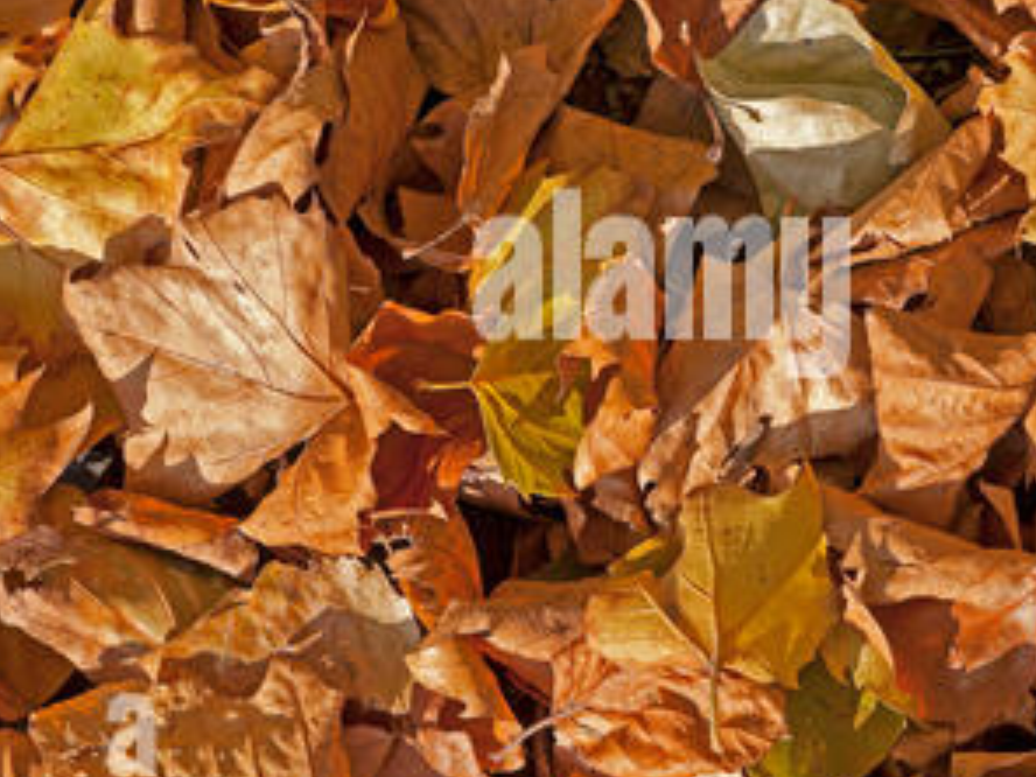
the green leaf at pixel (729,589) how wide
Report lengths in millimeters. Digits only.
106
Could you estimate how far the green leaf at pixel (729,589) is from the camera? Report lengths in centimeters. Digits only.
97.7
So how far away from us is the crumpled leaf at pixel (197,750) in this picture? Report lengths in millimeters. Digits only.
990
